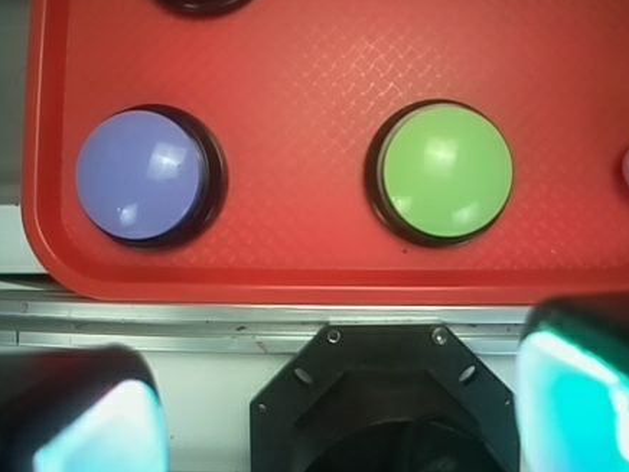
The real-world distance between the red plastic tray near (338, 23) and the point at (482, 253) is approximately 16.5 cm.
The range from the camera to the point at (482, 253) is 28.2 cm.
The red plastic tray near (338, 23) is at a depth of 28.2 cm.
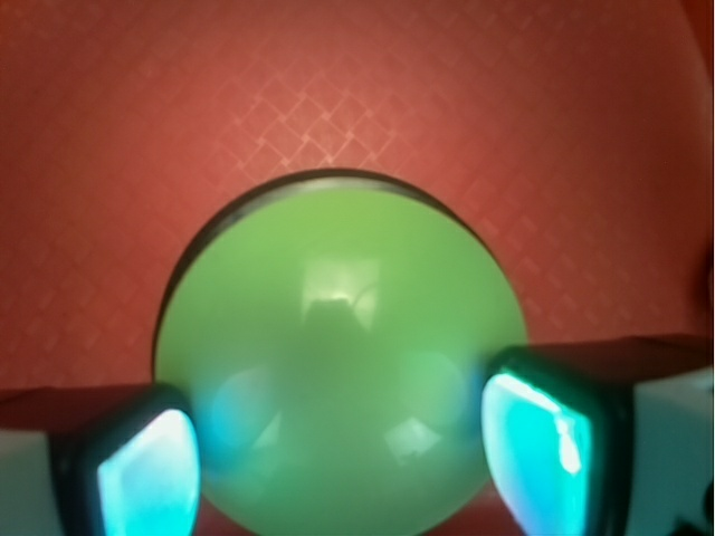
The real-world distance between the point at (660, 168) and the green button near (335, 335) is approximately 11.9 cm.
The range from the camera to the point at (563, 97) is 10.4 cm.
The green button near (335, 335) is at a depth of 6.5 cm.
